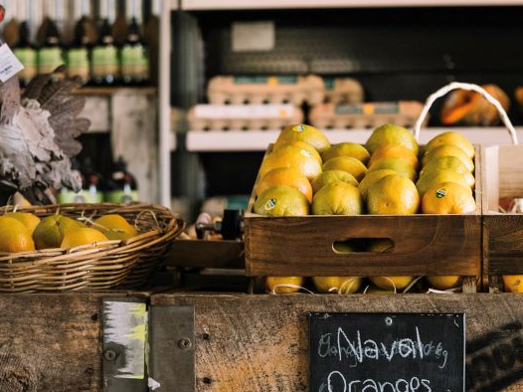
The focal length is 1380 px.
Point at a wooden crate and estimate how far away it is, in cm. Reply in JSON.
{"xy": [404, 258], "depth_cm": 205.3}
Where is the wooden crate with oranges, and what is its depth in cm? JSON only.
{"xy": [366, 214], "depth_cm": 211.0}
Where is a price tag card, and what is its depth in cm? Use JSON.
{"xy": [387, 388], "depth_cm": 202.1}
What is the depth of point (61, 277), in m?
2.104
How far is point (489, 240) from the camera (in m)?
2.056
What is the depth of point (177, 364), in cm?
204.5
